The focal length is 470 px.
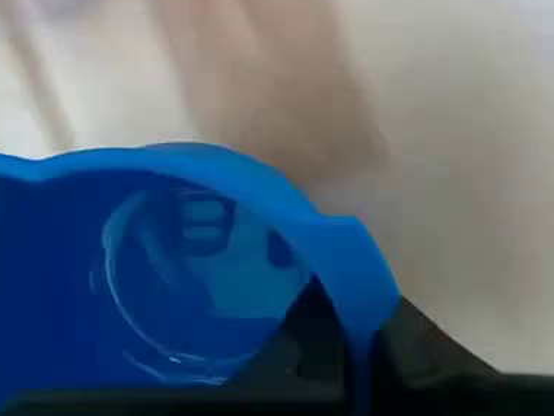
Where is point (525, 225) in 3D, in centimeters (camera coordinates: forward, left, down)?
(10.3, -5.5, 0.4)

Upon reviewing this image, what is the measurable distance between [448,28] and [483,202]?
0.039 metres

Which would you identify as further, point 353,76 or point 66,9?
point 66,9

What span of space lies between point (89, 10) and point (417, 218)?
10.8 centimetres

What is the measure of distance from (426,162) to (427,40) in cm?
2.7

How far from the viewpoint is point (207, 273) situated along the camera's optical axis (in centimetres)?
12.8

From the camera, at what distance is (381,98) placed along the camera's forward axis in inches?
4.30

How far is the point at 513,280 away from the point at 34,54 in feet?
0.497

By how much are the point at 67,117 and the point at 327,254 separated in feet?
0.349

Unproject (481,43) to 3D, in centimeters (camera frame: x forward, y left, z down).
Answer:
(9.8, -4.3, -3.5)

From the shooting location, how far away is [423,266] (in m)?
0.115

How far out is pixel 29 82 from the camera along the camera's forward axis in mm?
152

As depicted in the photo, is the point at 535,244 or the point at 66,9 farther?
the point at 66,9

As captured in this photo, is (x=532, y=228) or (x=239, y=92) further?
(x=239, y=92)

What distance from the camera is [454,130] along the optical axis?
0.104 meters

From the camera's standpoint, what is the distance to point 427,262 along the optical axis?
0.114m

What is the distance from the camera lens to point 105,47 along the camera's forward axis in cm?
13.7

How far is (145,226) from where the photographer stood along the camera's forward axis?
127 mm

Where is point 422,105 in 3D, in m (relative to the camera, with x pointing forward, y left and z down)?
(0.106, -0.033, -0.023)

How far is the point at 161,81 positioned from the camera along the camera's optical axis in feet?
0.434

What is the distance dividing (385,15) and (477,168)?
0.040m
